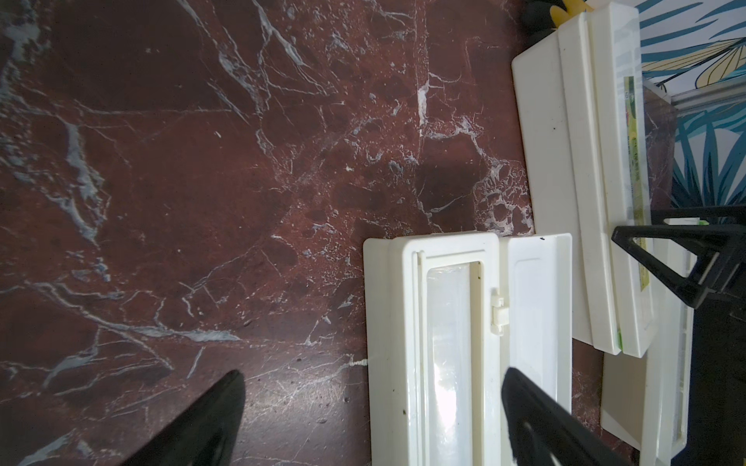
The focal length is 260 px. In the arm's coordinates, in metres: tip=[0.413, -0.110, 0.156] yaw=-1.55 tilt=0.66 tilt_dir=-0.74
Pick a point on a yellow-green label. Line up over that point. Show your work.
Yellow-green label: at (638, 209)
Spot straight below the gripper: (294, 297)
Error right in the picture ~ 0.318 m
Error up in the picture ~ 0.069 m
Picture right, in the arm's axes = (cos(yaw), sin(yaw)) = (cos(-1.55), sin(-1.55)) = (0.021, -1.000)
Picture up, in the arm's axes = (-sin(yaw), cos(yaw)) = (1.000, 0.021)
Move = error right * picture right + error up * picture up = 0.318 * (0.021, -1.000) + 0.069 * (1.000, 0.021) = (0.076, -0.317) m
New position = tip + move = (0.413, -0.110) + (0.076, -0.317) = (0.489, -0.427) m
Distance to move = sqrt(0.076**2 + (-0.317)**2) = 0.326 m
Lined up before moving (within 0.02 m)? 0.326 >= 0.02, so no
